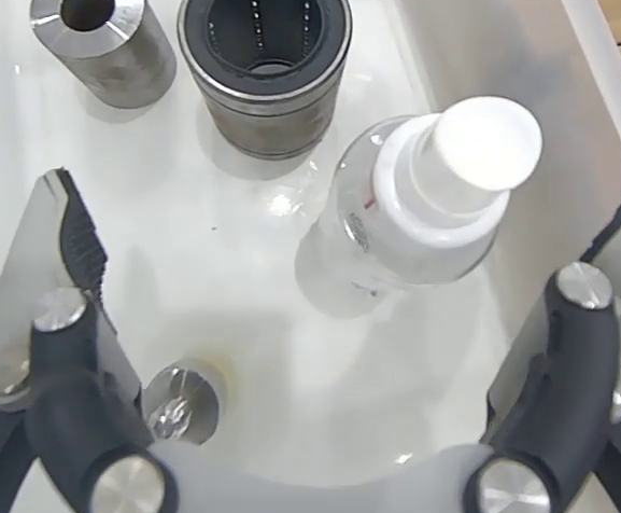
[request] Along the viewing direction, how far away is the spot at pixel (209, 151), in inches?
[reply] Approx. 8.2 in
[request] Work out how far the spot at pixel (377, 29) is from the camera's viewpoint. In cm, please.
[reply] Approx. 21.1 cm
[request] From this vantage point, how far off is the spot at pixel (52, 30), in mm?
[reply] Approx. 159 mm
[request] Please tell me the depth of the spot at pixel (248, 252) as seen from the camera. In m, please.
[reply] Approx. 0.207 m
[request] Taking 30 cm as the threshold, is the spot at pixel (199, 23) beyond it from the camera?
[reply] No
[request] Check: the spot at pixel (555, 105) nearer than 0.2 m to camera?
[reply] Yes
